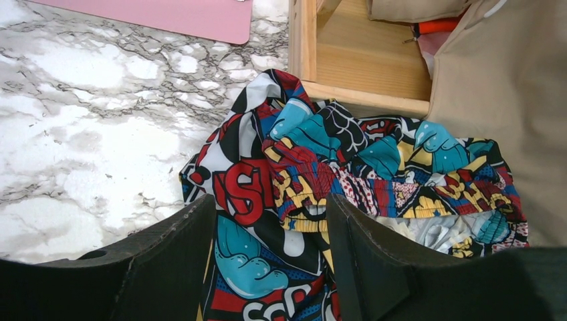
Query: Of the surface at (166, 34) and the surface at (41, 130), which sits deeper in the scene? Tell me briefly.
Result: The farther one is the surface at (166, 34).
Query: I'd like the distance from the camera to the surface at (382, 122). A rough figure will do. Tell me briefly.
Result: Depth: 34 centimeters.
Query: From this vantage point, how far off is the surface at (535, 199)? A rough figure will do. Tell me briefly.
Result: The camera is 35 centimeters from the surface at (535, 199).
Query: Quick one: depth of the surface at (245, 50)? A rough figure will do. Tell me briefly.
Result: Estimated at 34 centimeters.
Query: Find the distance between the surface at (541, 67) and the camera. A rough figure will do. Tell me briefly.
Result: I'd estimate 31 centimeters.
